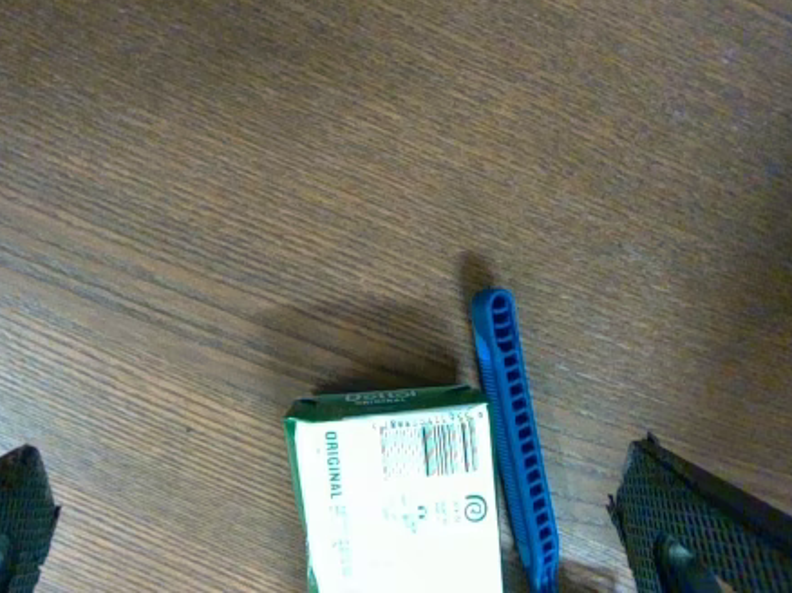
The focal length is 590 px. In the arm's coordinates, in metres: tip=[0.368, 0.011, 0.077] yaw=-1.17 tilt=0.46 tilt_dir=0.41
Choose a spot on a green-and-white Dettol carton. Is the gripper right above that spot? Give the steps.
Green-and-white Dettol carton: pixel (393, 467)
Going straight down, the gripper lands at: (337, 377)
Offset right in the picture ~ 0.015 m
Offset up in the picture ~ -0.018 m
Picture right, in the arm's axes = (cos(yaw), sin(yaw)) = (cos(-1.17), sin(-1.17)) = (0.390, -0.921)
Picture up, in the arm's axes = (-sin(yaw), cos(yaw)) = (0.921, 0.390)
Move = offset right * picture right + offset up * picture up = 0.015 * (0.390, -0.921) + (-0.018) * (0.921, 0.390) = (-0.011, -0.021) m
Goal = tip + move = (0.368, 0.011) + (-0.011, -0.021) = (0.357, -0.010) m
Length of the move = sqrt((-0.011)**2 + (-0.021)**2) = 0.024 m
Lined up (within 0.02 m)? 0.024 >= 0.02, so no
